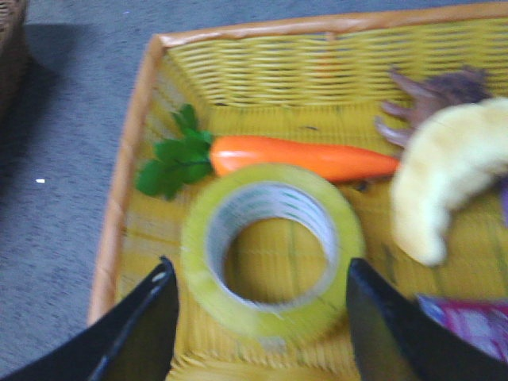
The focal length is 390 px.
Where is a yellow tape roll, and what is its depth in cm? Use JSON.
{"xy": [263, 190], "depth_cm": 26.5}
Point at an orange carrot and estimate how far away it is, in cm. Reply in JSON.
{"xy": [336, 162], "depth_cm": 29.0}
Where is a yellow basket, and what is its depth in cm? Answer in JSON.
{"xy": [304, 79], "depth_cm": 34.2}
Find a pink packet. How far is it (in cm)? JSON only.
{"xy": [479, 321], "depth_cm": 20.6}
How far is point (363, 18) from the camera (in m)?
0.31
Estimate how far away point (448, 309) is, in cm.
21.3
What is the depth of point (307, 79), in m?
0.34
